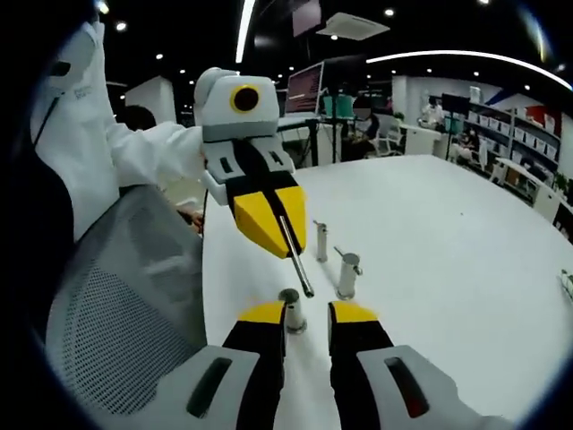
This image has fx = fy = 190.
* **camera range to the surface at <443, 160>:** 31.4 inches
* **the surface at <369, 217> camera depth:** 14.9 inches
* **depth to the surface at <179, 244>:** 11.8 inches
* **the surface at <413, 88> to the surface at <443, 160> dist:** 208.9 inches
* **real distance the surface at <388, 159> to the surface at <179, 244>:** 33.3 inches
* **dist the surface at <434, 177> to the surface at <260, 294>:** 27.6 inches
